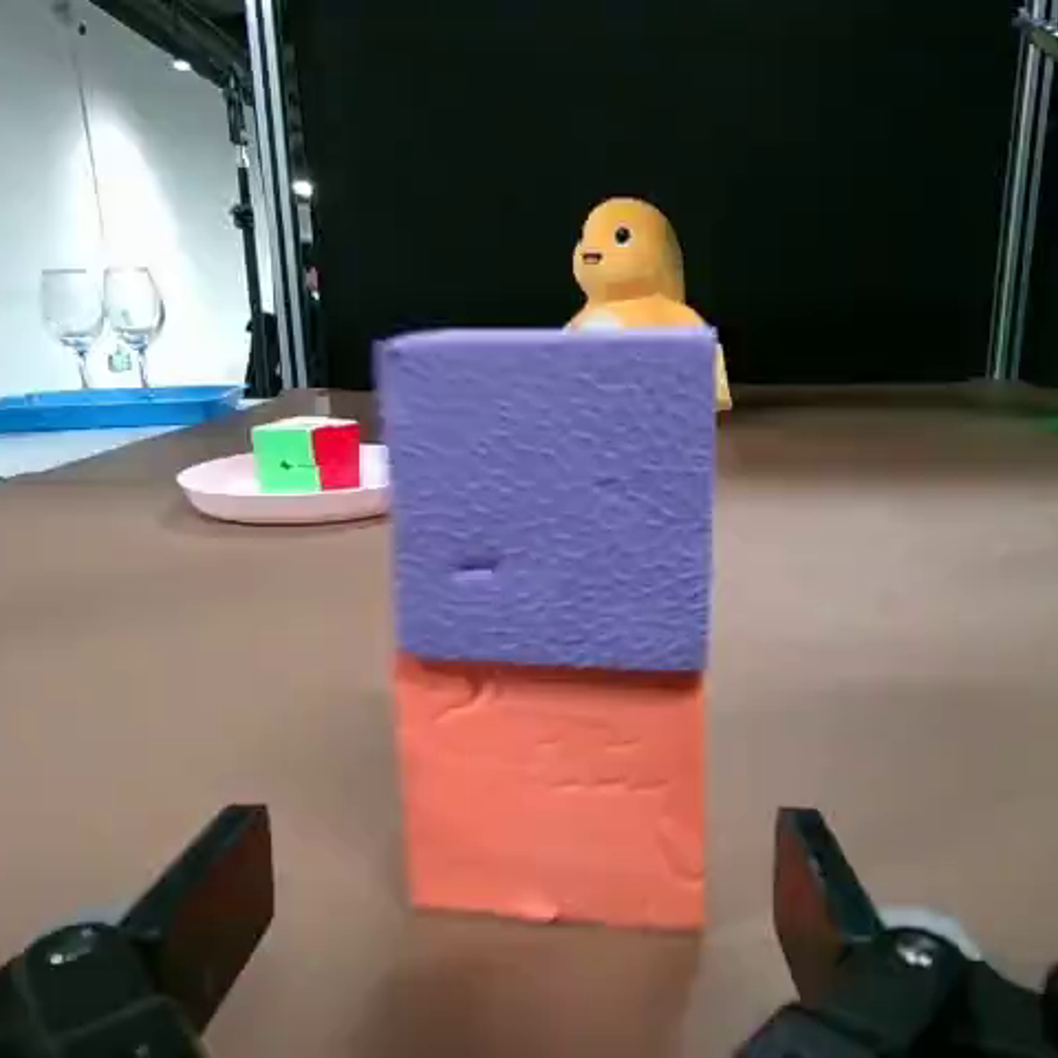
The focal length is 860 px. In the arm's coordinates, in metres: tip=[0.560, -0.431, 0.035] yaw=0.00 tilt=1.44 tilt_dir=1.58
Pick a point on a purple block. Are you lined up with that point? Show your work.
Purple block: at (549, 450)
Spot straight below the gripper: (539, 984)
Gap right in the picture: about 0.006 m
Gap up in the picture: about 0.014 m
Picture right, in the arm's axes = (cos(yaw), sin(yaw)) = (cos(0.00), sin(0.00)) = (1.000, 0.000)
Picture up, in the arm's axes = (-sin(yaw), cos(yaw)) = (0.000, 1.000)
Move = gap right * picture right + gap up * picture up = 0.006 * (1.000, 0.000) + 0.014 * (0.000, 1.000) = (0.006, 0.014) m
New position = tip + move = (0.560, -0.431) + (0.006, 0.014) = (0.566, -0.417) m
Distance to move = sqrt(0.006^2 + 0.014^2) = 0.015 m
Lined up (within 0.02 m)? 0.015 < 0.02, so yes
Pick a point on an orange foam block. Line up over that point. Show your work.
Orange foam block: at (554, 783)
Spot straight below the gripper: (539, 984)
Gap right in the picture: about 0.004 m
Gap up in the picture: about 0.018 m
Picture right, in the arm's axes = (cos(yaw), sin(yaw)) = (cos(0.00), sin(0.00)) = (1.000, 0.000)
Picture up, in the arm's axes = (-sin(yaw), cos(yaw)) = (0.000, 1.000)
Move = gap right * picture right + gap up * picture up = 0.004 * (1.000, 0.000) + 0.018 * (0.000, 1.000) = (0.004, 0.018) m
New position = tip + move = (0.560, -0.431) + (0.004, 0.018) = (0.564, -0.413) m
Distance to move = sqrt(0.004^2 + 0.018^2) = 0.018 m
Lined up already (within 0.02 m)? 0.018 < 0.02, so yes
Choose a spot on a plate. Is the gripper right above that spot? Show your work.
Plate: at (250, 505)
Spot straight below the gripper: (539, 984)
Gap right in the picture: about -0.195 m
Gap up in the picture: about 0.365 m
Picture right, in the arm's axes = (cos(yaw), sin(yaw)) = (cos(0.00), sin(0.00)) = (1.000, 0.000)
Picture up, in the arm's axes = (-sin(yaw), cos(yaw)) = (0.000, 1.000)
Move = gap right * picture right + gap up * picture up = -0.195 * (1.000, 0.000) + 0.365 * (0.000, 1.000) = (-0.195, 0.365) m
New position = tip + move = (0.560, -0.431) + (-0.195, 0.365) = (0.365, -0.066) m
Distance to move = sqrt((-0.195)^2 + 0.365^2) = 0.414 m
Lined up (within 0.02 m)? 0.414 >= 0.02, so no
